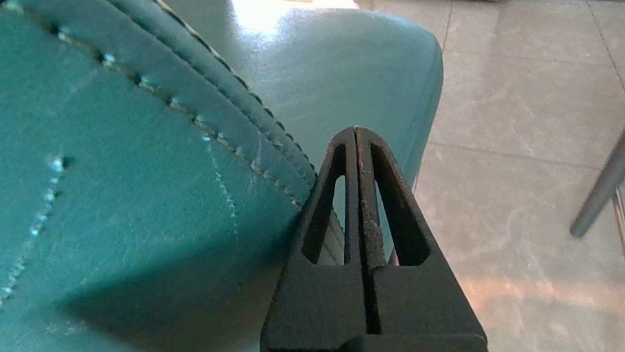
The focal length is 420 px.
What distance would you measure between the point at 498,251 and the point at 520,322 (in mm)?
169

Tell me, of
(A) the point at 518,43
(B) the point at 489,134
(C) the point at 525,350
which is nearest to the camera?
(C) the point at 525,350

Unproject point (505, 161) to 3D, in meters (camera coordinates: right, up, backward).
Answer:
(0.538, 0.040, -1.152)

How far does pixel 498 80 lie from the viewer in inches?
57.63

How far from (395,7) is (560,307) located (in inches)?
61.88

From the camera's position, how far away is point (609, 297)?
0.84 m

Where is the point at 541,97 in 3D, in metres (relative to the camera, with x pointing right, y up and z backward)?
(0.766, 0.262, -1.369)

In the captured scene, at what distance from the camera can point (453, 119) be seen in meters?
1.30

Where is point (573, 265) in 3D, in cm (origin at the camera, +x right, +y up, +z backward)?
(56.2, -19.3, -89.8)

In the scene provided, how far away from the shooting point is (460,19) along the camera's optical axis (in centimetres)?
186.3

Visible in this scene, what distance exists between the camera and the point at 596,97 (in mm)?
1361

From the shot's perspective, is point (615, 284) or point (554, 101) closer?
point (615, 284)

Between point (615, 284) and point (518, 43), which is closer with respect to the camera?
point (615, 284)

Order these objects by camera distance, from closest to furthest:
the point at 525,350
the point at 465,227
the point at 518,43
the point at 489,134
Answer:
the point at 525,350
the point at 465,227
the point at 489,134
the point at 518,43

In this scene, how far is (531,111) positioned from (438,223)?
0.60 metres

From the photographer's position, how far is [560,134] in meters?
1.23

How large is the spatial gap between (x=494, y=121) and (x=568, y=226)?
431 mm

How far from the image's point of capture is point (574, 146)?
1.18 meters

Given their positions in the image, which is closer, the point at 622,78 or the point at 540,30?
the point at 622,78

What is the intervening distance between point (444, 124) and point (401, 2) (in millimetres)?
1016

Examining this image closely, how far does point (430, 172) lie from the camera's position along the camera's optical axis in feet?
3.71

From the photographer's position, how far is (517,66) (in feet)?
5.04

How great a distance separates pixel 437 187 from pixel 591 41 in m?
1.15
